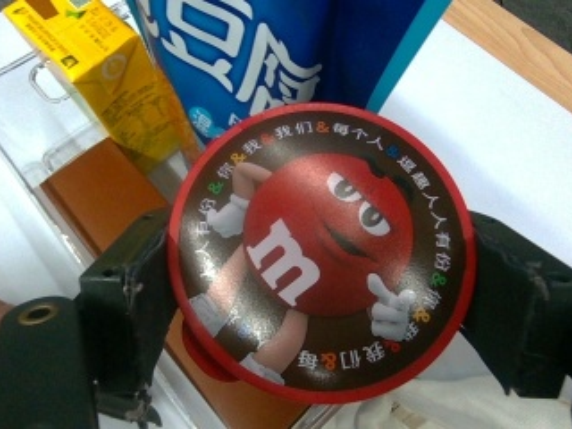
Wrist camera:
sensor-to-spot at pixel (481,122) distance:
31.1 cm.
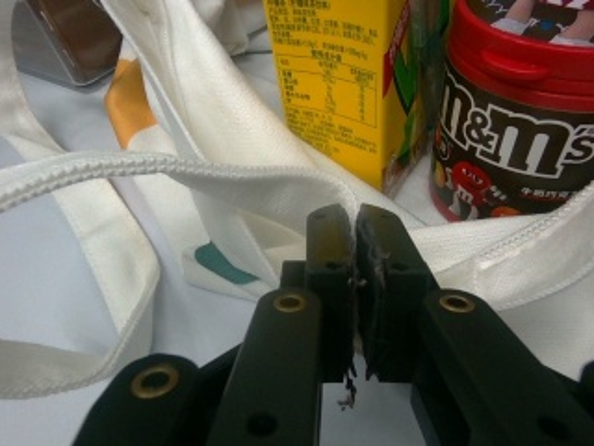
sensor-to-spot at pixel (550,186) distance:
11.4 cm.
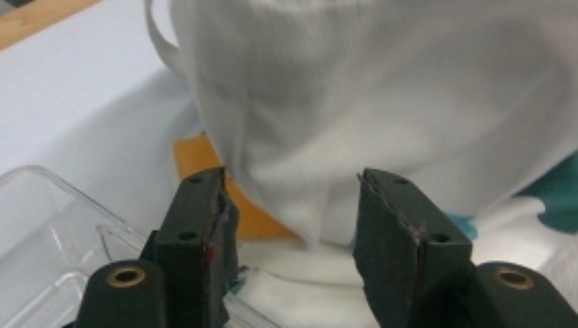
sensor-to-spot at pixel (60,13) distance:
41.6 cm.
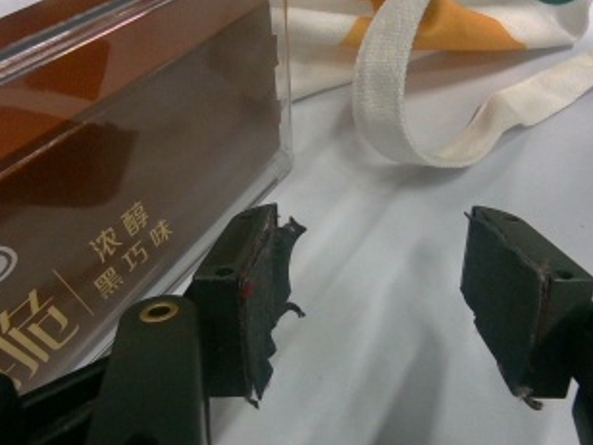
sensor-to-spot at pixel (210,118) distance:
11.5 cm.
